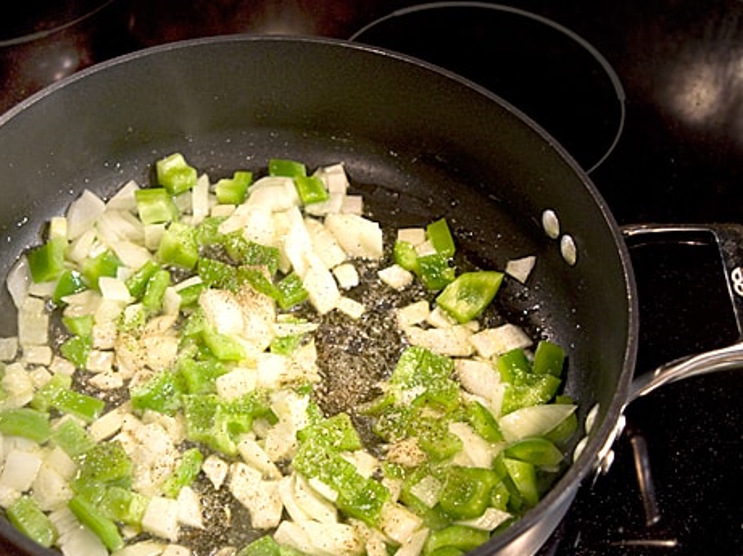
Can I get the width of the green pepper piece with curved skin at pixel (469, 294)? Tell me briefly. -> About 0.019 metres.
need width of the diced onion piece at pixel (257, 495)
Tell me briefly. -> It measures about 0.016 metres.
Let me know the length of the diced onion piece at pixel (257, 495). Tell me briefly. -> About 0.030 metres.
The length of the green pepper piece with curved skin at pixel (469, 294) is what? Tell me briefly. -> That's around 0.030 metres.
